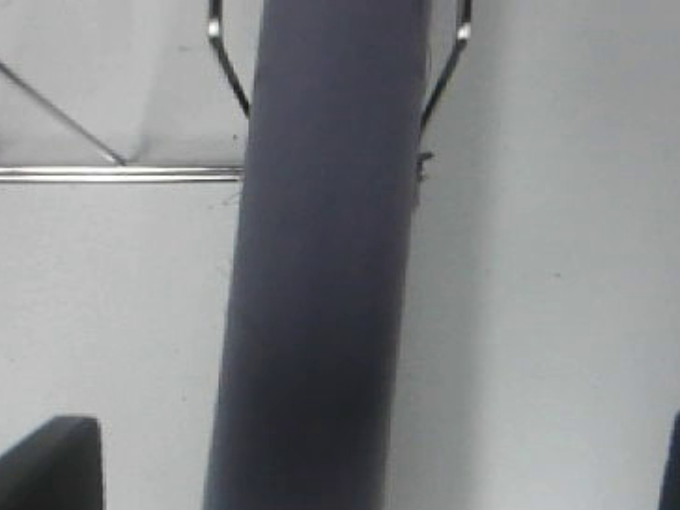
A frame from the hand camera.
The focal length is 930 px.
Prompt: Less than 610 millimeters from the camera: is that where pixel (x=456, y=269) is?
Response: Yes.

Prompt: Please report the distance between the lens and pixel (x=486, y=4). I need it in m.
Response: 0.263 meters.

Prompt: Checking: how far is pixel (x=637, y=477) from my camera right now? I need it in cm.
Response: 10.0 centimeters.

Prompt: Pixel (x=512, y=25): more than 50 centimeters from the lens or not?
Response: No.

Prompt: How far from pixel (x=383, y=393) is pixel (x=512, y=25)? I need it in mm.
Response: 141 millimeters.

